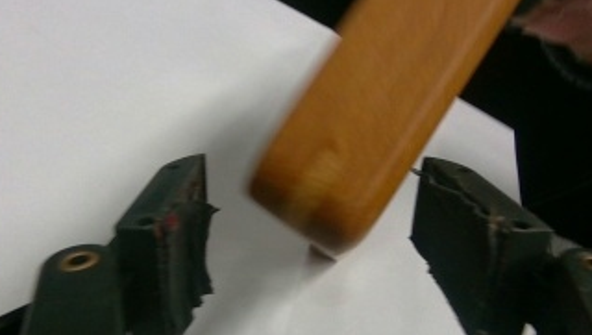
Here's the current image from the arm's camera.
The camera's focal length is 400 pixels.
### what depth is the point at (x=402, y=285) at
8.8 inches.

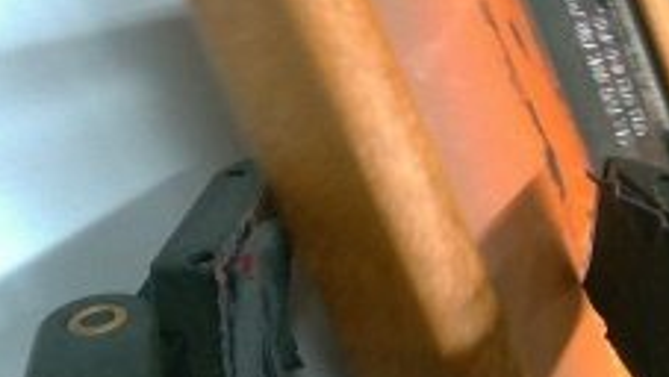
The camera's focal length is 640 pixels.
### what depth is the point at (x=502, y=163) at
3.6 inches.

